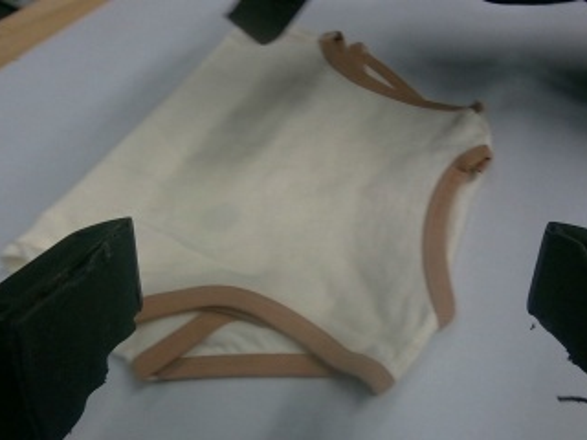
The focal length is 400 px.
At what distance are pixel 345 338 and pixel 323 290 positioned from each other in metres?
0.027

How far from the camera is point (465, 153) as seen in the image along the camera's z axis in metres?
0.266

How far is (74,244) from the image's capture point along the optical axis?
0.077m

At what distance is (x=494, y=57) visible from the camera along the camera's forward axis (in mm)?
336

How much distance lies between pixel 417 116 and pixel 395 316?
157 mm

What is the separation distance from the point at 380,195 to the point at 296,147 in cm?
6.6

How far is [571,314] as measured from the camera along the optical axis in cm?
7.5

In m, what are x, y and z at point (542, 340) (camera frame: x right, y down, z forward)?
(0.125, 0.061, 0.198)

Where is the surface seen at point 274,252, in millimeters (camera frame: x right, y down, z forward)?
(-11, 18, 224)

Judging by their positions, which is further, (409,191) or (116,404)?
(409,191)

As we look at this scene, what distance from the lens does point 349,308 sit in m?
0.206

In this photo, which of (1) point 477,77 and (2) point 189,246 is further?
(1) point 477,77

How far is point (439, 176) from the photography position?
0.258 m

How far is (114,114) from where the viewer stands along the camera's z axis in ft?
0.941

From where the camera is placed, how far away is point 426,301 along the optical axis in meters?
0.209

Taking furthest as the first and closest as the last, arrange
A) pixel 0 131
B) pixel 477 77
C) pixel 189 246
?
pixel 477 77, pixel 0 131, pixel 189 246

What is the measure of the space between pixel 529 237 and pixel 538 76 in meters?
0.169

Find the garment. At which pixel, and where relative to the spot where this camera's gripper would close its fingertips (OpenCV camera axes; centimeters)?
(294, 202), offset (-1.0, -1.3, 13.3)
